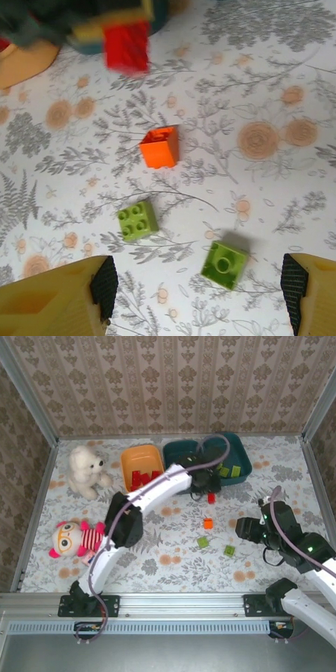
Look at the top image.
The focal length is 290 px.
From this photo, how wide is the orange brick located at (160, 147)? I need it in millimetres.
40 mm
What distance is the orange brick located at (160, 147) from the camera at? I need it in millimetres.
287 mm
